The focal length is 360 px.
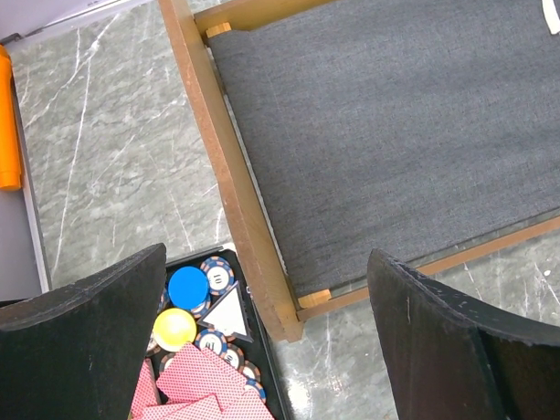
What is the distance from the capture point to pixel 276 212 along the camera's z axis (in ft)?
1.246

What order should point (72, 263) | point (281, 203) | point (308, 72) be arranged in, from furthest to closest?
point (72, 263), point (308, 72), point (281, 203)

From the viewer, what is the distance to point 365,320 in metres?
0.423

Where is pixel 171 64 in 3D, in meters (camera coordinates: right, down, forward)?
(-0.159, -0.214, 0.522)

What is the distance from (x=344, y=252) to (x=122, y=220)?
0.978ft

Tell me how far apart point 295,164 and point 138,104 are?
0.887 ft

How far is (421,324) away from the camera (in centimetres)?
9.1

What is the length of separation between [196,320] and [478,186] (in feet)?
1.140

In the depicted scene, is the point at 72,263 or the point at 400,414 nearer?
the point at 400,414

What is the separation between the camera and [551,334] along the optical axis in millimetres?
62

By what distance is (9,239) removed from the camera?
485 millimetres

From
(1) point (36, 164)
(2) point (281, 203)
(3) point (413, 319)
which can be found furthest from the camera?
(1) point (36, 164)

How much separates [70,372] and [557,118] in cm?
48.2

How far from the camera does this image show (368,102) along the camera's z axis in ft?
1.338

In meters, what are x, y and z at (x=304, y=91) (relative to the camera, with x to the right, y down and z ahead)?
(0.029, -0.138, 0.417)

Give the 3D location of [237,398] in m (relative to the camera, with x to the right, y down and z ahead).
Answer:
(-0.048, 0.209, 0.394)

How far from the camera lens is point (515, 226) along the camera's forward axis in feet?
1.198

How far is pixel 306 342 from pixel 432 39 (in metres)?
0.388

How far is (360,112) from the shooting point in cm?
40.6

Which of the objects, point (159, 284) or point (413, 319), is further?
point (159, 284)

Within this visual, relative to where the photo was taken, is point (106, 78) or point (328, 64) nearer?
point (328, 64)

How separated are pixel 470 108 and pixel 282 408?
15.45 inches

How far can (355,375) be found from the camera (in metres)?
0.411
